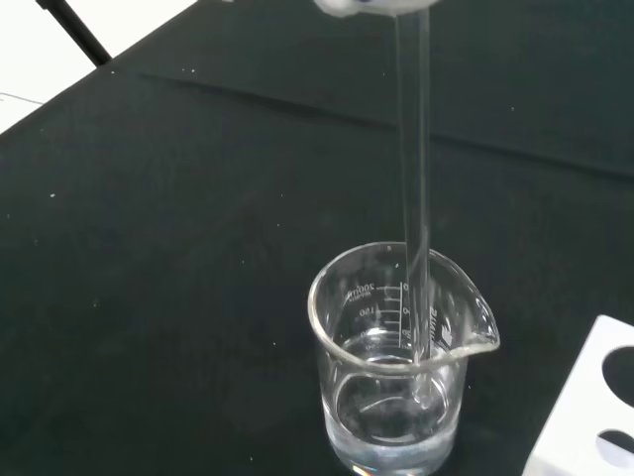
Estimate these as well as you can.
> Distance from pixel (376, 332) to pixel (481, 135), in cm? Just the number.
24.2
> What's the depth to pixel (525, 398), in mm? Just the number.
313
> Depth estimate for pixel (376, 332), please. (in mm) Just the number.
299
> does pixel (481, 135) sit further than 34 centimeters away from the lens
yes
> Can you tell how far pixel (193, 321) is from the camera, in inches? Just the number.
14.3
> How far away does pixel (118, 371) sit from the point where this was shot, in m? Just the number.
0.342
